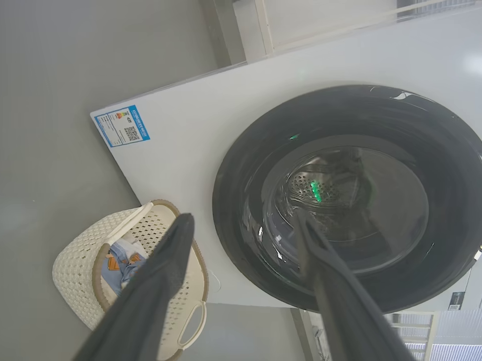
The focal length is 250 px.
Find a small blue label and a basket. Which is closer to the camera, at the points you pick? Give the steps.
Small blue label: pixel (121, 126), depth ≈ 46.3 cm
Basket: pixel (81, 290), depth ≈ 35.6 cm
Comparison: 35.6 < 46.3
Closer to the camera: basket
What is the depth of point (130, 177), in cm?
52.0
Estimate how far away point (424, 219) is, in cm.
42.7
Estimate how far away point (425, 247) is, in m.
0.44
